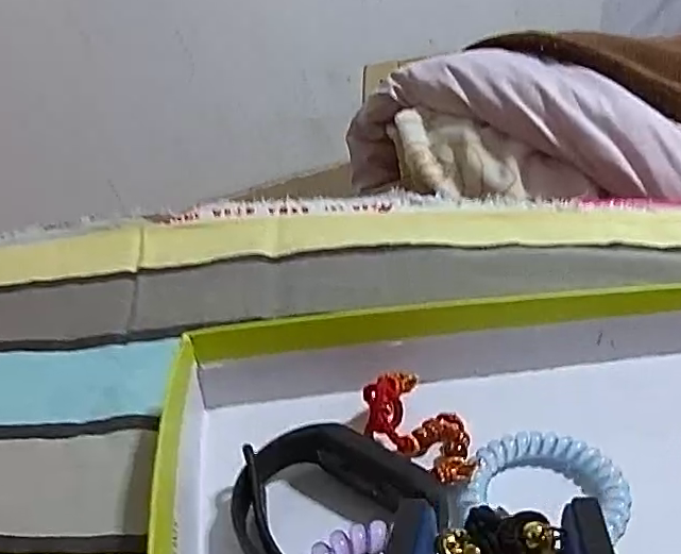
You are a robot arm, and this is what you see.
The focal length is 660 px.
<question>How far away from the viewer does the point at (318, 122) sit (m)?</question>
<answer>About 1.362 m from the camera.</answer>
<question>How far away from the viewer does the striped cloth at (5, 469) sit (m)?</question>
<answer>About 0.213 m from the camera.</answer>
<question>How far away from the viewer does the point at (261, 238) sit (m)?</question>
<answer>About 0.333 m from the camera.</answer>
<question>How far away from the viewer does the lime-green box at (507, 305) sit (m)?</question>
<answer>About 0.231 m from the camera.</answer>
<question>How far away from the viewer does the pink quilt at (507, 131) sit (m)?</question>
<answer>About 0.578 m from the camera.</answer>
